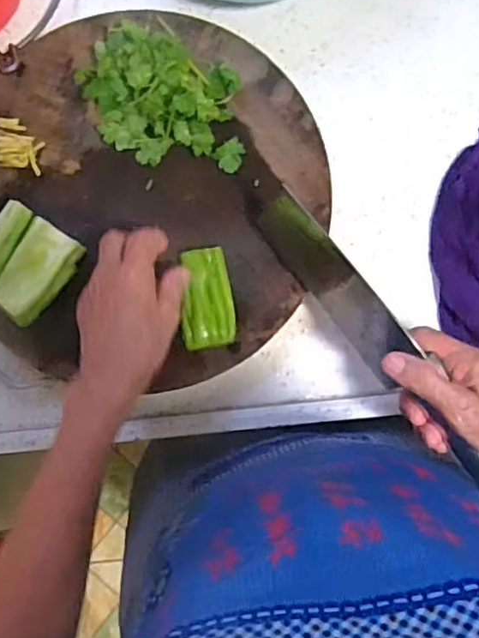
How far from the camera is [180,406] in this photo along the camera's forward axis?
552 mm

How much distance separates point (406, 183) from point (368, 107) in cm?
7.9

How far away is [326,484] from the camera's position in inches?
14.37

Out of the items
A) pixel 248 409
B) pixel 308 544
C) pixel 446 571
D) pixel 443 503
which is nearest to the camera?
pixel 446 571

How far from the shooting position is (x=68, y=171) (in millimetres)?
523

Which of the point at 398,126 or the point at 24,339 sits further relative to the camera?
the point at 398,126

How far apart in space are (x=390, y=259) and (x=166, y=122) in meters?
0.231

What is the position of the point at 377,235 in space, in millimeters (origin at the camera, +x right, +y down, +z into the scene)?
(123, -76, 573)

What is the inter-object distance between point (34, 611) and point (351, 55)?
51.1 centimetres

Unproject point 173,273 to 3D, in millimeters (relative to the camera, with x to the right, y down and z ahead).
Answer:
(-49, -34, 466)

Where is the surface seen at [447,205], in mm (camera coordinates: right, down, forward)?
(182, -100, 562)

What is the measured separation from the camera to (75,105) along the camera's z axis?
0.526 metres

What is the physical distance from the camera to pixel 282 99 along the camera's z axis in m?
0.532

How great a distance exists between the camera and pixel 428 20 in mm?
582

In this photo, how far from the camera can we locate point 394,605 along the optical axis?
0.860 feet

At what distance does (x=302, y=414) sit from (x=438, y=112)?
0.983 feet

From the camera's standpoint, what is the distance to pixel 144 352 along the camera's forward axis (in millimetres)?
400

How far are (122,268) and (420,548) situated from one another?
0.251 meters

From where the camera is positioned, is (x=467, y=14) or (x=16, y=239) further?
(x=467, y=14)

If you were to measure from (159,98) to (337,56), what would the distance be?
0.186 metres

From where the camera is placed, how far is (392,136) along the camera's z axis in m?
0.570

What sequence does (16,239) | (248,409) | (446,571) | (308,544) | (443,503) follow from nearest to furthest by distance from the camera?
1. (446,571)
2. (308,544)
3. (443,503)
4. (16,239)
5. (248,409)

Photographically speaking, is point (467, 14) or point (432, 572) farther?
point (467, 14)
